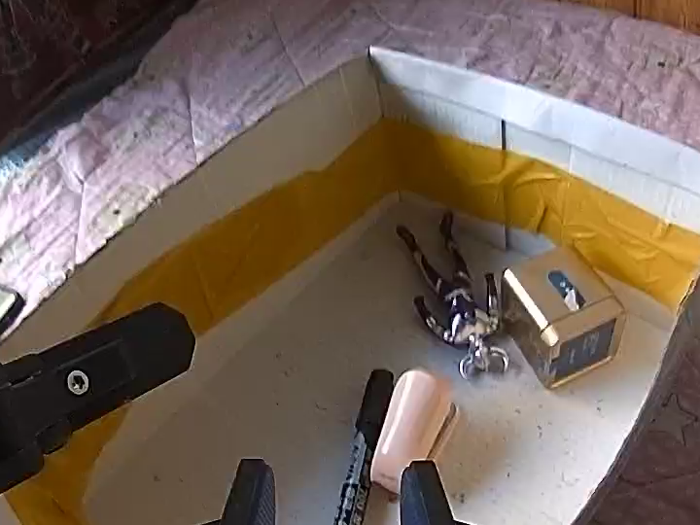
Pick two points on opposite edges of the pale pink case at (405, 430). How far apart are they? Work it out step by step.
True size ≈ 3.0 cm
Opposite edges: (383, 424), (442, 442)
Apparent size = √((442 − 383)² + (442 − 424)²) = 62 px
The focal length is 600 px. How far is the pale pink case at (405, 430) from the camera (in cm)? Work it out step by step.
Distance from the camera = focal length × true size / apparent size = 600 × 3.0 / 62 = 29.0 cm
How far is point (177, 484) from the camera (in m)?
0.317
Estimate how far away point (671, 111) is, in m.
0.420
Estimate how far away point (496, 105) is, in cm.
28.9
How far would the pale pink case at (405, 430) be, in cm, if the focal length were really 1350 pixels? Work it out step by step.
Distance from the camera = focal length × true size / apparent size = 1350 × 3.0 / 62 = 65.3 cm
